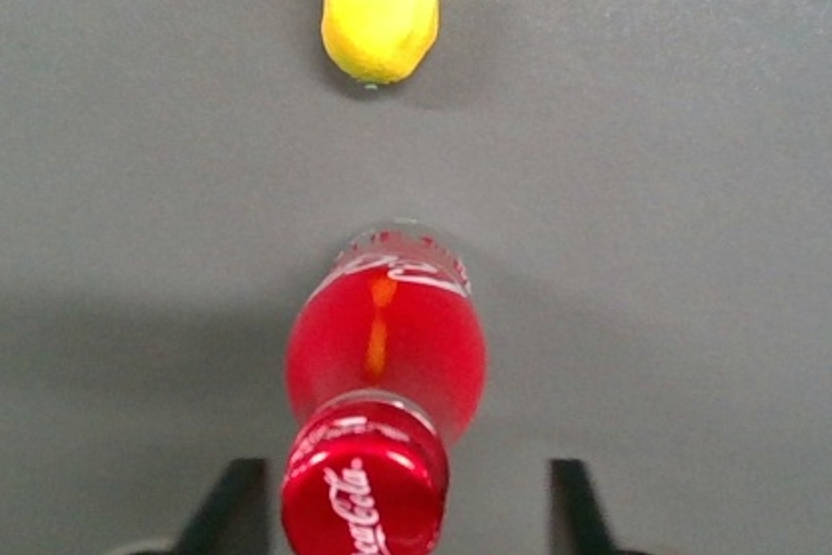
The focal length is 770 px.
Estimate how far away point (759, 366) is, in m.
0.313
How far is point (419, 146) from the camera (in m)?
0.295
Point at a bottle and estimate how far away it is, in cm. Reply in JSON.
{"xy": [386, 350], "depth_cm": 16.2}
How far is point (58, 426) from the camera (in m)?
0.304
